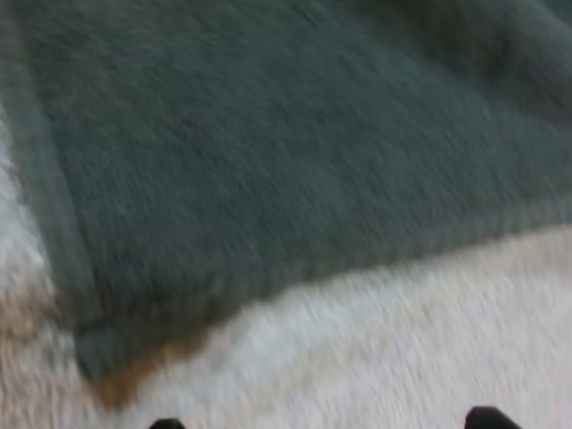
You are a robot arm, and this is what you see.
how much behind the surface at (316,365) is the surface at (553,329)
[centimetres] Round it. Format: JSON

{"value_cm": 7}

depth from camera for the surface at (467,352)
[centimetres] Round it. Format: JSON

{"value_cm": 23}

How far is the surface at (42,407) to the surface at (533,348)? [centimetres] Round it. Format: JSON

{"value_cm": 19}

